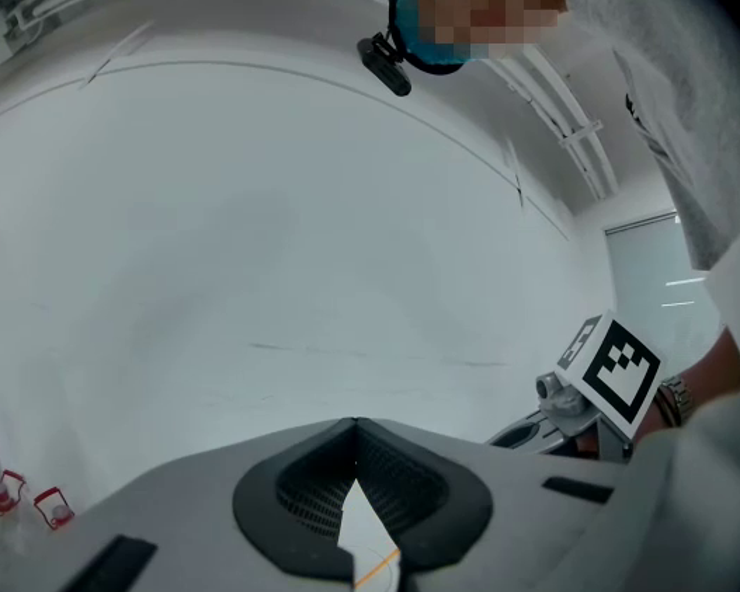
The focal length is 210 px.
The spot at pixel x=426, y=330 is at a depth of 69.2 cm.
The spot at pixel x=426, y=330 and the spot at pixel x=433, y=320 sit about 4.7 cm from each other.
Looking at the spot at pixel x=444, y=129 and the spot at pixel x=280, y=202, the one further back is the spot at pixel x=444, y=129.
